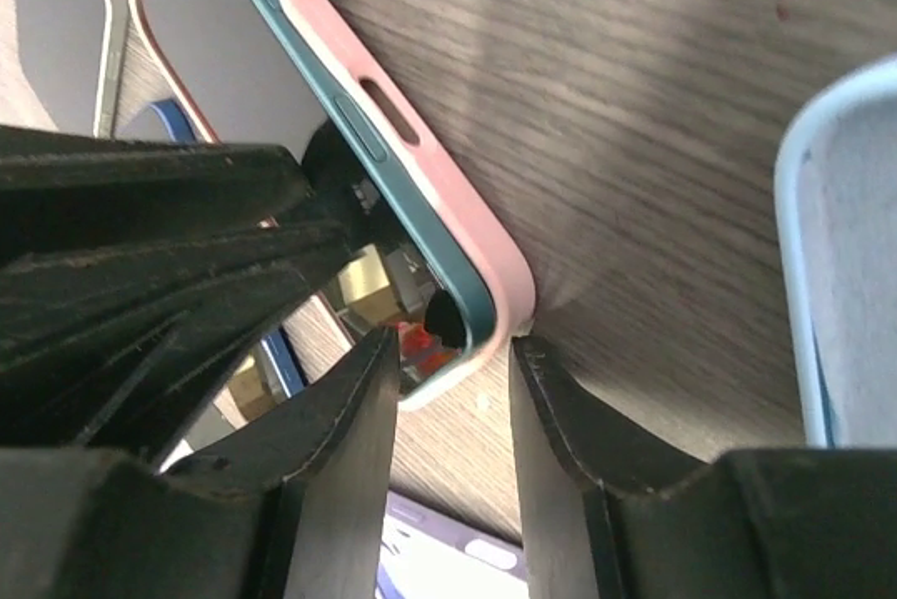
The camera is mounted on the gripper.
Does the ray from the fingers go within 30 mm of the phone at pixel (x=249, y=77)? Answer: no
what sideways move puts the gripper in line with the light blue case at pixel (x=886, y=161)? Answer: 54 mm right
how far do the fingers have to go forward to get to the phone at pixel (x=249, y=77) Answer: about 61 mm
